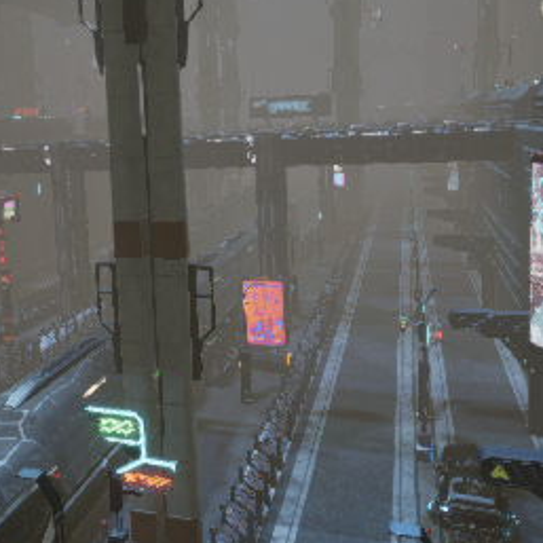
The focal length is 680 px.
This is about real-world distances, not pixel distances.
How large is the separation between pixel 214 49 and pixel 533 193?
2115 inches

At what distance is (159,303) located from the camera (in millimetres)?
19482

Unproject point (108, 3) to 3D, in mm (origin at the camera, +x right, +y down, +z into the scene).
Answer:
(-4588, -7536, 17735)

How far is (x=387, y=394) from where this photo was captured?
3346cm

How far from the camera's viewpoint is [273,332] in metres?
42.3

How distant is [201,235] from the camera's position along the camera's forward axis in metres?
59.5

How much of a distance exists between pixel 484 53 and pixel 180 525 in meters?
75.2

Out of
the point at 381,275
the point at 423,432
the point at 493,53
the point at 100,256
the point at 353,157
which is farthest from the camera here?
the point at 493,53

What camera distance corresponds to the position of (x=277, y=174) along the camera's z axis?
39401 millimetres

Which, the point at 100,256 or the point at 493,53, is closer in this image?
the point at 100,256

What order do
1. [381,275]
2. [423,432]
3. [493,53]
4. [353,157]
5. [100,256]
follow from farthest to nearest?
[493,53] > [100,256] > [381,275] > [353,157] > [423,432]

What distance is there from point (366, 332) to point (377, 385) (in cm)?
818

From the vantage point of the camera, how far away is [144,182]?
19.4 m

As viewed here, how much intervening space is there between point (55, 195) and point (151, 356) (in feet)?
83.5

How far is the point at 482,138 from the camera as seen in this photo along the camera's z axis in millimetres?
36803

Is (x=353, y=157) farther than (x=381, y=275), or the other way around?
(x=381, y=275)

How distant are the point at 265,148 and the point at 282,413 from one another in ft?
60.1

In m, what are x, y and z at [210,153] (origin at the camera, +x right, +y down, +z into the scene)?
(-3.87, -7.15, 39.42)

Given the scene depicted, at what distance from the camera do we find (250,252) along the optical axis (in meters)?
48.1

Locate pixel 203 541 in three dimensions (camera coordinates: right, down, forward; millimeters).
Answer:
(-2335, 8275, 21888)

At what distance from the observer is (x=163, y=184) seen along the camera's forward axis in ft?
61.2

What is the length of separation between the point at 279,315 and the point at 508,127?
15998mm
